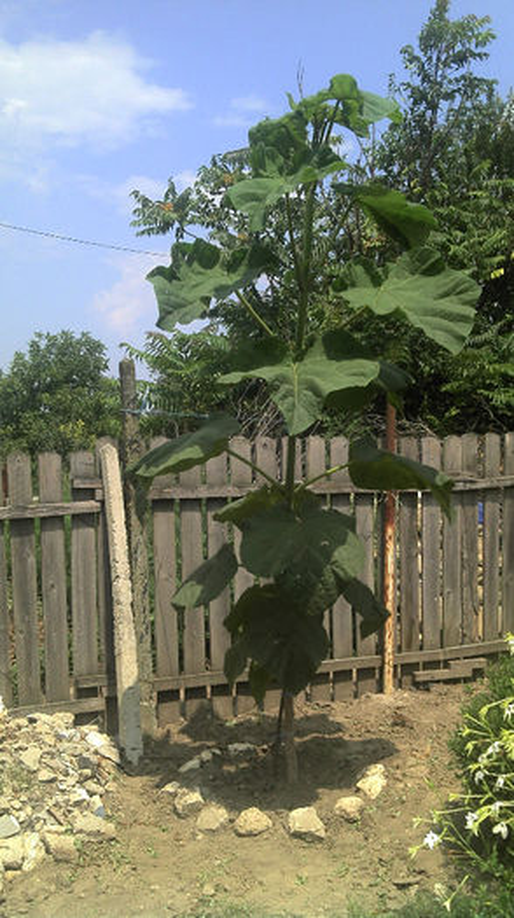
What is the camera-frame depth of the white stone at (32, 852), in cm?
353.5
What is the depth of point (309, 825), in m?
3.656
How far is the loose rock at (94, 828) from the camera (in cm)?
369.1
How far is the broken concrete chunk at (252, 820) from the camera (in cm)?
369.7
